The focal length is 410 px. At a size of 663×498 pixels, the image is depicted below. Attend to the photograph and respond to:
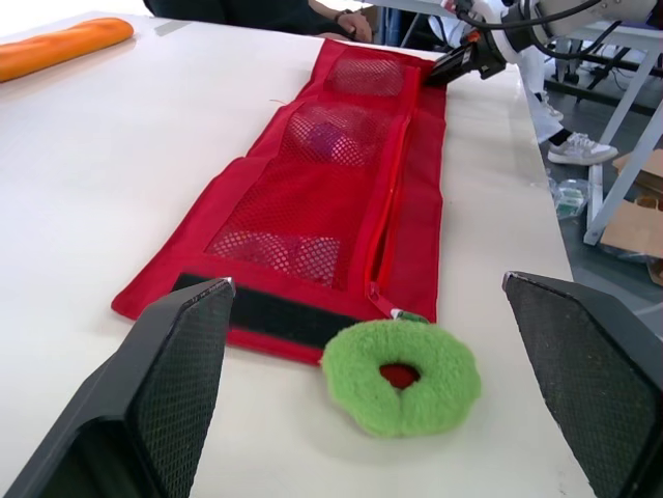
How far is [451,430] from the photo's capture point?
194mm

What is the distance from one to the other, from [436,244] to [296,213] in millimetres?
101

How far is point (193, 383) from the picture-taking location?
7.5 centimetres

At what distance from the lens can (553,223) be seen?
0.325 m

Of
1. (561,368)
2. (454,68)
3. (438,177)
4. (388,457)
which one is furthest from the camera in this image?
(454,68)

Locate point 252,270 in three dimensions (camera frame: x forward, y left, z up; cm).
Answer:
(24.5, 4.9, -1.2)

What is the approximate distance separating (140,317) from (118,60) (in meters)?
0.591

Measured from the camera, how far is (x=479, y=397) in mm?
208

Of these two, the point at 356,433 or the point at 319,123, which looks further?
the point at 319,123

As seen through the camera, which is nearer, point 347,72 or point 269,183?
point 269,183

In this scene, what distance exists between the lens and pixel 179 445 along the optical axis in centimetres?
6.9

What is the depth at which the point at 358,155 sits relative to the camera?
35.2cm

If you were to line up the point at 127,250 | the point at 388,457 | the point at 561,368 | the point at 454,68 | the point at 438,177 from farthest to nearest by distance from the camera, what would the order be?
the point at 454,68 > the point at 438,177 > the point at 127,250 > the point at 388,457 > the point at 561,368

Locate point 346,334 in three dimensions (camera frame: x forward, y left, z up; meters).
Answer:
(0.203, -0.006, -0.042)

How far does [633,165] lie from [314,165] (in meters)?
1.313

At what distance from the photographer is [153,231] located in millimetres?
276

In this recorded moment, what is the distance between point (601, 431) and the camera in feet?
0.222

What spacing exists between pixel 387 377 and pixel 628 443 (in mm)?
141

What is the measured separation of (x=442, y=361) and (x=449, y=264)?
101 millimetres

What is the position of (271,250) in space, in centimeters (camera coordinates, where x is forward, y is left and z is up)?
(26.0, 3.9, -0.1)

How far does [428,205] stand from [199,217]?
172 mm

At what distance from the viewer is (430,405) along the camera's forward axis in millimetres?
183

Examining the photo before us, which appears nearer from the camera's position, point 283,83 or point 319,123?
point 319,123
